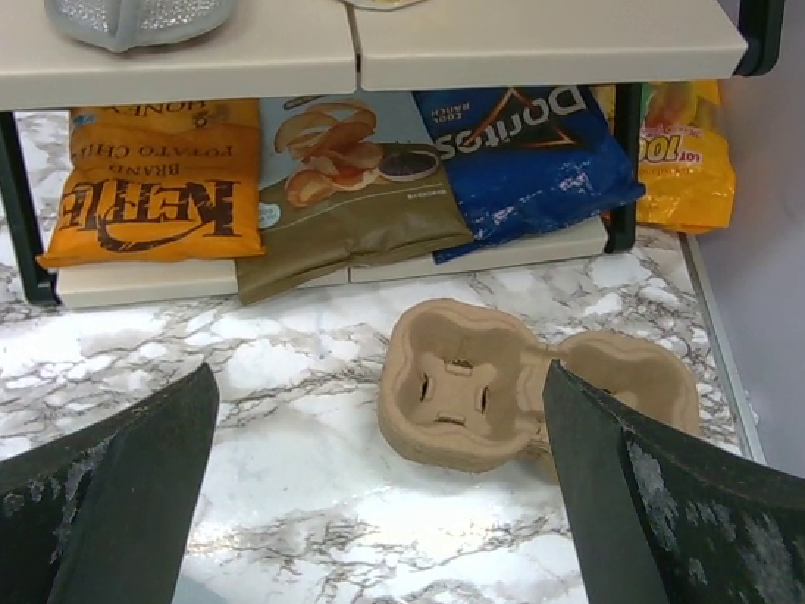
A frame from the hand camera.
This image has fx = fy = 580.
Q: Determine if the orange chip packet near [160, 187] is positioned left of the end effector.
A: yes
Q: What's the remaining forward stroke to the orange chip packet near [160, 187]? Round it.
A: 0.29 m
